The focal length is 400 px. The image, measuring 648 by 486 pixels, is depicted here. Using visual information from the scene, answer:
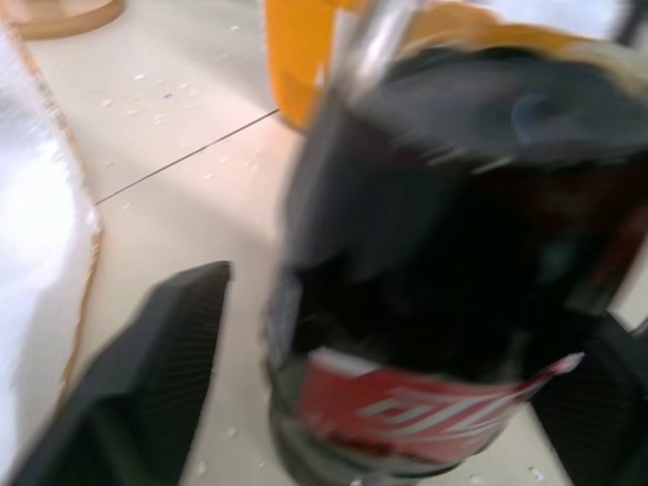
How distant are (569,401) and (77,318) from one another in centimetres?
15.5

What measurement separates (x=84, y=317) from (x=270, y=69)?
0.551ft

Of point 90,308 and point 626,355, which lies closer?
point 626,355

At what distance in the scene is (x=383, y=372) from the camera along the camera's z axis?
59mm

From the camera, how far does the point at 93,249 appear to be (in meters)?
0.172

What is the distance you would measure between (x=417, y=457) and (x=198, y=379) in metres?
0.042

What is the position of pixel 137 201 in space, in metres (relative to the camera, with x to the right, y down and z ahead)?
(-0.094, -0.022, 0.200)

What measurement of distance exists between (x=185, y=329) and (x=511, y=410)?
58mm

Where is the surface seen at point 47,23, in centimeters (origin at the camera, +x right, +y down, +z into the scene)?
(-20.9, -16.7, 29.8)

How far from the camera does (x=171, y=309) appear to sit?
0.229 ft

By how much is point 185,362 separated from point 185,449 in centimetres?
1.4

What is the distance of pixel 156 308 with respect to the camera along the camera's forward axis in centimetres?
7.0

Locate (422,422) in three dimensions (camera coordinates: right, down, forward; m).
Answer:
(0.016, 0.029, 0.065)

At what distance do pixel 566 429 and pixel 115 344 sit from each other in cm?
7.8

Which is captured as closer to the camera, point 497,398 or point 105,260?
point 497,398

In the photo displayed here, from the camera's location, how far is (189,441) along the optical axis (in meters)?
0.069

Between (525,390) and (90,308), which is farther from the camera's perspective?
(90,308)

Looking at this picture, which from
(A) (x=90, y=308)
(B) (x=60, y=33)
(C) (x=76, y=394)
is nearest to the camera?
(C) (x=76, y=394)

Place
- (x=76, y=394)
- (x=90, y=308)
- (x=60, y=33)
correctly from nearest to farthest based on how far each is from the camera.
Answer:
(x=76, y=394) < (x=90, y=308) < (x=60, y=33)

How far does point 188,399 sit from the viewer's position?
0.231ft

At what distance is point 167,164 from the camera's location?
0.221 metres

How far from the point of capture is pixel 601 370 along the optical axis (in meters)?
0.064

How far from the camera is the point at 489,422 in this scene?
6.7cm
